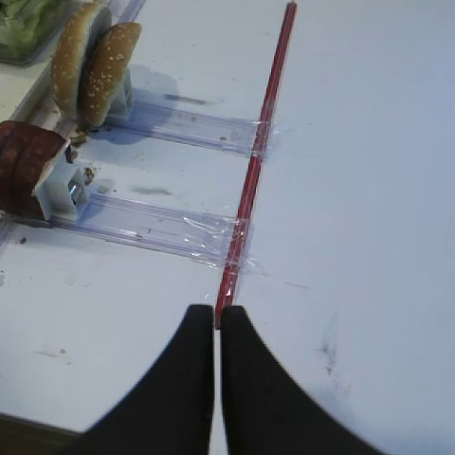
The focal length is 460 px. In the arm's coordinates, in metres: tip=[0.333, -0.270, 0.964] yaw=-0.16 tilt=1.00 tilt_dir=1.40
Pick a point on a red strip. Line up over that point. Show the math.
Red strip: pixel (247, 199)
Going straight down, the gripper lands at: (209, 449)
Gap right in the picture ≈ 0.028 m
Gap up in the picture ≈ 0.175 m
Picture right, in the arm's axes = (cos(yaw), sin(yaw)) = (cos(-0.16), sin(-0.16)) = (0.987, -0.159)
Picture up, in the arm's axes = (-sin(yaw), cos(yaw)) = (0.159, 0.987)
Move = gap right · picture right + gap up · picture up = 0.028 · (0.987, -0.159) + 0.175 · (0.159, 0.987) = (0.055, 0.168) m
Goal = tip + move = (0.333, -0.270) + (0.055, 0.168) = (0.388, -0.102) m
Length of the move = √(0.055² + 0.168²) = 0.177 m
Lined up before the move (within 0.02 m)? 0.177 ≥ 0.02, so no
